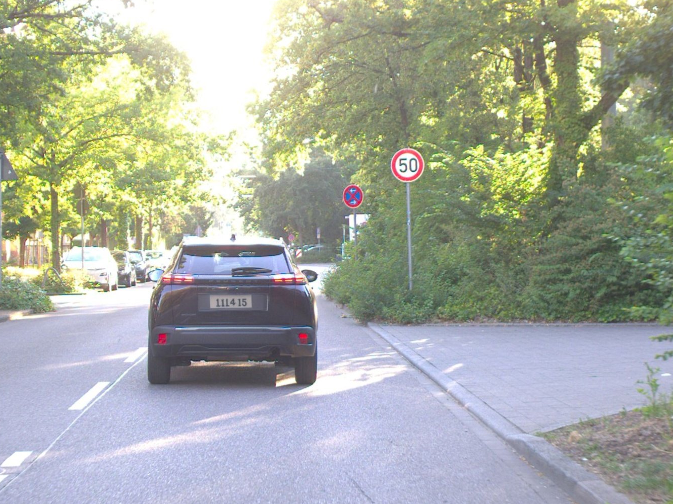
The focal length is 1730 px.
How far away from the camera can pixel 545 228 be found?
1256 inches

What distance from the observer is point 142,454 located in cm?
1238

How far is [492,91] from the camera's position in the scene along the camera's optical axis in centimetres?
4007

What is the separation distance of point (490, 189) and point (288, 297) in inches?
636

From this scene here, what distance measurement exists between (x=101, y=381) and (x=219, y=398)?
2.11 m

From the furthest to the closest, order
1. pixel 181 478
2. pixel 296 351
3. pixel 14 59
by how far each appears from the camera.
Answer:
pixel 14 59, pixel 296 351, pixel 181 478

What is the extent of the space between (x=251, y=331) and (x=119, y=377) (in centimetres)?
259

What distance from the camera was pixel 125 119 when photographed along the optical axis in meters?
55.5

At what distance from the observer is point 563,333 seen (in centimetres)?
2490

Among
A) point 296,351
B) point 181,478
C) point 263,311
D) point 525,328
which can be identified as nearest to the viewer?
point 181,478

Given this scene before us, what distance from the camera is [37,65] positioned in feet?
126

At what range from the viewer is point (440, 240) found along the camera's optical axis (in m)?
32.9

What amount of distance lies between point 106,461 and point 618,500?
3.96 metres

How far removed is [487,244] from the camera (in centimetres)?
3113

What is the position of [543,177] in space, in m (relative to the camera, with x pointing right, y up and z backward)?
(3.73, 1.33, -31.30)

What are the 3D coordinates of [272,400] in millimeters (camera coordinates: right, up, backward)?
(-602, -1404, -16394)

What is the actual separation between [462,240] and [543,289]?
243 inches

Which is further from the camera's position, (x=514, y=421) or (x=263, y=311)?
(x=263, y=311)

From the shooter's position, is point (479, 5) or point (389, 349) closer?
point (389, 349)

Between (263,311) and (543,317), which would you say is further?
(543,317)

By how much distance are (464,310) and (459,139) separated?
846cm

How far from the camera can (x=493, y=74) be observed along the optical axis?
1662 inches

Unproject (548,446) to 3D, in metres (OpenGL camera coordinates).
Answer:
(1.48, -1.35, -12.09)
